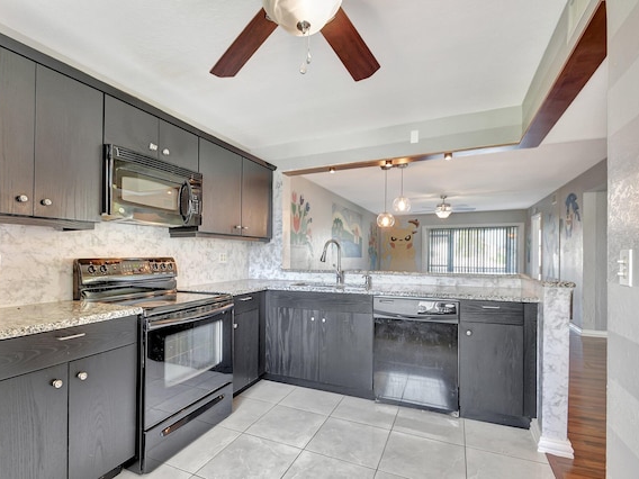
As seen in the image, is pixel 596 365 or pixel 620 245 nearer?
pixel 620 245

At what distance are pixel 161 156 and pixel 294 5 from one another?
1.58 meters

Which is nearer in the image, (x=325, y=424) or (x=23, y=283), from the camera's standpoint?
(x=23, y=283)

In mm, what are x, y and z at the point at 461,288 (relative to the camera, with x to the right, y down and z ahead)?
(1239, 426, 2900)

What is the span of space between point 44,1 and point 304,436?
282 centimetres

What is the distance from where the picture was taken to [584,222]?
4539 millimetres

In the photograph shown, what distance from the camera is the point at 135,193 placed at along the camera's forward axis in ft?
6.95

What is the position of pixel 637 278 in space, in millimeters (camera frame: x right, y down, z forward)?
(846, 103, 894)

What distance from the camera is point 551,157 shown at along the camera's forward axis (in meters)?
3.66

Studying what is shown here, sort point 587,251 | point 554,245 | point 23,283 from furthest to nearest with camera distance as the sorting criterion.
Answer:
point 554,245
point 587,251
point 23,283

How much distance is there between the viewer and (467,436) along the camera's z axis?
7.24ft

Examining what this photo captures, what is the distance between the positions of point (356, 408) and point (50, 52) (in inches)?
125

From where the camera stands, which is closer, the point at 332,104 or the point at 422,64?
the point at 422,64

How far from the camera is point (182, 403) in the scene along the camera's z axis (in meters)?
2.00

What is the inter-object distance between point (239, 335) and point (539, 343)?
2206 millimetres

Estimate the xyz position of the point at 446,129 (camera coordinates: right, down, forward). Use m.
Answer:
(1.12, -0.97, 2.94)

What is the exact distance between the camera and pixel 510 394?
91.5 inches

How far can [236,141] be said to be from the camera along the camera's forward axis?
11.8 feet

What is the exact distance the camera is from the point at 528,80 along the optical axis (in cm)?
229

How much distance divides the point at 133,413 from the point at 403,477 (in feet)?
4.94

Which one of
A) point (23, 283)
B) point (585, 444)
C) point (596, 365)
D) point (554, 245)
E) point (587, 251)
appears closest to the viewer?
point (23, 283)

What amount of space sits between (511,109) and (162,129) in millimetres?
2735

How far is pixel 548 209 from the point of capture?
20.2 ft
